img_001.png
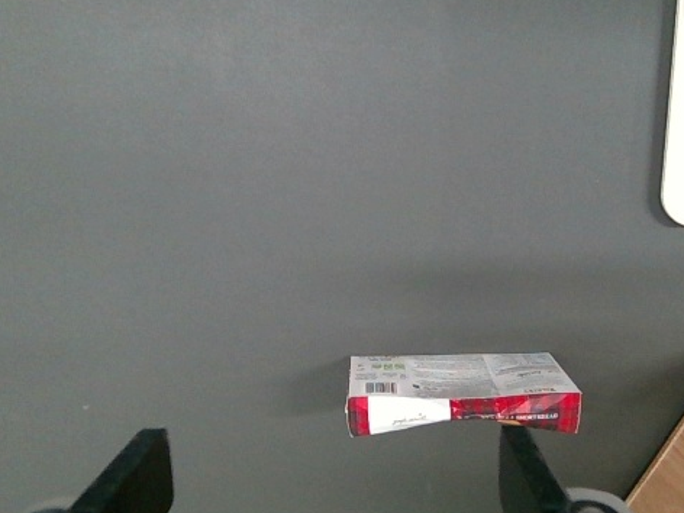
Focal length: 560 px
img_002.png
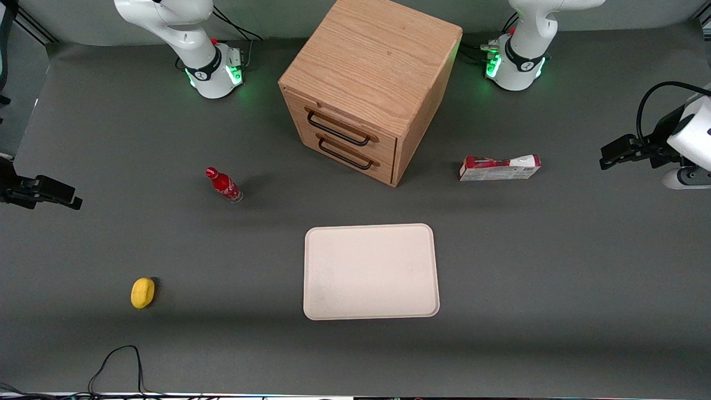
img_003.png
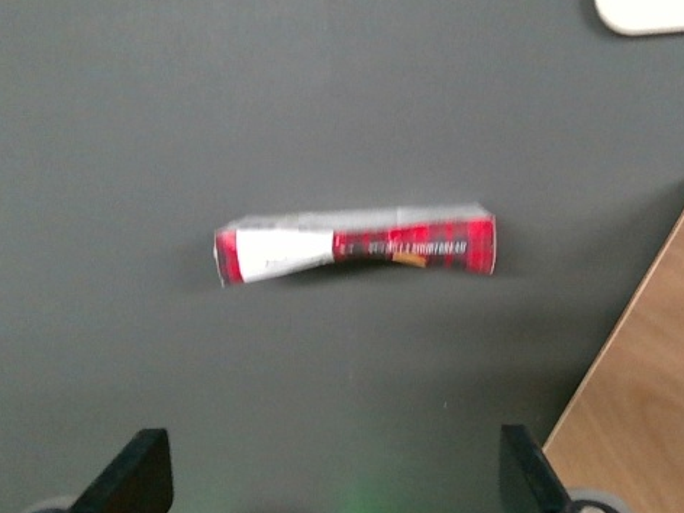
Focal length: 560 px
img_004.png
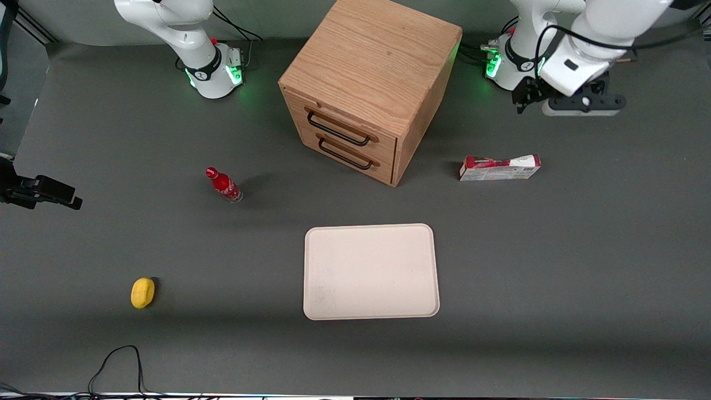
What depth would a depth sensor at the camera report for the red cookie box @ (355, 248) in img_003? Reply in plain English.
The depth is 413 millimeters.
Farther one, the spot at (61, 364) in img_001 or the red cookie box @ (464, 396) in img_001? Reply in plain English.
My answer is the spot at (61, 364) in img_001.
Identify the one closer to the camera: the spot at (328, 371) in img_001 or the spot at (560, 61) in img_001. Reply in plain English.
The spot at (560, 61) in img_001 is closest.
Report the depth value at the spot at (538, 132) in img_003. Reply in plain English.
486 millimeters, roughly.
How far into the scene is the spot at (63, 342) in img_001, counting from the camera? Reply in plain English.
Looks like 616 millimeters.
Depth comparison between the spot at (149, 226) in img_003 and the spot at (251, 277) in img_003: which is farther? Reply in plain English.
The spot at (149, 226) in img_003 is the farther one.
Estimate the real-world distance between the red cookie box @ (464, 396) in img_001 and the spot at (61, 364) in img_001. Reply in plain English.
430 millimeters
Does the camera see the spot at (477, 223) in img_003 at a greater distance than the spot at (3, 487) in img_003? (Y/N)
N
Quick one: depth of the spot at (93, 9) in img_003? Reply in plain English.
Close to 494 millimeters.
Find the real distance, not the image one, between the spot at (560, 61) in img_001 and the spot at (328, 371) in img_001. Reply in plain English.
About 392 millimeters apart.
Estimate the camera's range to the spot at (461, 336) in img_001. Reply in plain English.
The depth is 594 millimeters.
